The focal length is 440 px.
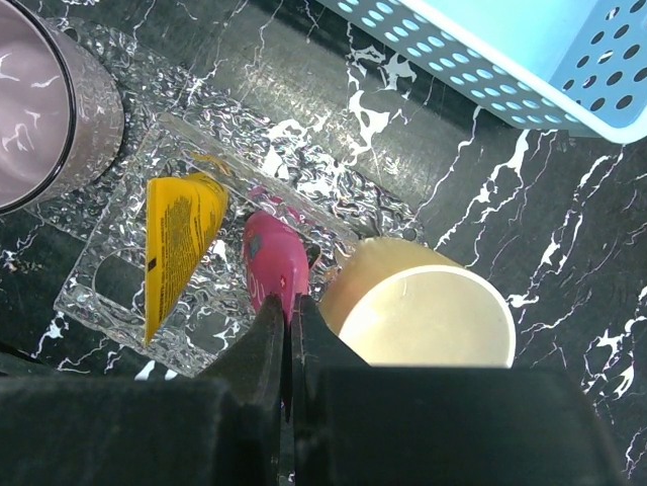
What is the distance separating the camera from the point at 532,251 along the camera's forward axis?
30.9 centimetres

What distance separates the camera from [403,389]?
34 millimetres

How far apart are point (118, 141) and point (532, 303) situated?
29.1 cm

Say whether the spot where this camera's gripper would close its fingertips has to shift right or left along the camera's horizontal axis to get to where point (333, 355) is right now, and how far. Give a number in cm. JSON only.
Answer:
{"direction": "right", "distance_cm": 1.9}

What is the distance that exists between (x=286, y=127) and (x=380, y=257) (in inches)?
4.28

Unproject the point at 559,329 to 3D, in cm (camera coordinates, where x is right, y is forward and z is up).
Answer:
(17.0, 32.6, -6.3)

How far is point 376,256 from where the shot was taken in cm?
20.7

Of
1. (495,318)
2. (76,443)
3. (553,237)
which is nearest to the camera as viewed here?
(76,443)

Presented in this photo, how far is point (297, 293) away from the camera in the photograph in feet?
0.457

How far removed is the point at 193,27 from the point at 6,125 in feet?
0.380

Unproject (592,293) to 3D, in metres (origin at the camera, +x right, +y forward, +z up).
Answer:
(0.192, 0.324, -0.036)

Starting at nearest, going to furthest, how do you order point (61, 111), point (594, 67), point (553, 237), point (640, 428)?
point (61, 111) < point (594, 67) < point (553, 237) < point (640, 428)

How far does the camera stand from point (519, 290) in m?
0.313

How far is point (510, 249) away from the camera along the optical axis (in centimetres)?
30.6

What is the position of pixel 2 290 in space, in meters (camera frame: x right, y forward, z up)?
(-0.198, 0.256, -0.029)

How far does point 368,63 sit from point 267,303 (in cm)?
18.7

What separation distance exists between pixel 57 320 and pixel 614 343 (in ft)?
1.285

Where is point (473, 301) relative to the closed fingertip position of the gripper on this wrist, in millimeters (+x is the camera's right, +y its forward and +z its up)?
(84, 52, -7)

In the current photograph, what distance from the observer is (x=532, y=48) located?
27.5cm

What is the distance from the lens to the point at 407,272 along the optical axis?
0.590 feet

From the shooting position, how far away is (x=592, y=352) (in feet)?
1.099

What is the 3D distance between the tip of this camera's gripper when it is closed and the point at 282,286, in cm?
0.9

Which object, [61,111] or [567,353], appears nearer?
[61,111]

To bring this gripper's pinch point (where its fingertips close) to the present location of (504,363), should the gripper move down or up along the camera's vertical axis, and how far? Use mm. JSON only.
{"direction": "down", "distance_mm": 34}

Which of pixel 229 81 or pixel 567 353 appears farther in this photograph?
pixel 567 353

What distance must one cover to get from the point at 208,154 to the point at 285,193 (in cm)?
5.1
